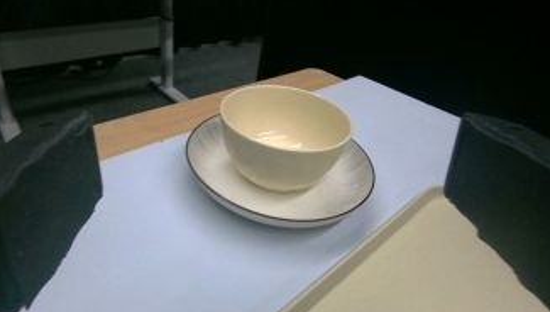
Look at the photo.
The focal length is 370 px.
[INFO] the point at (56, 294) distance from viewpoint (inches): 9.3
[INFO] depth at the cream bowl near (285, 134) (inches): 15.6
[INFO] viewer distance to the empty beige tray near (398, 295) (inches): 11.0
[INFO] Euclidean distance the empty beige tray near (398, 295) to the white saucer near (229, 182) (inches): 6.7
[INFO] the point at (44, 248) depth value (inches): 2.4
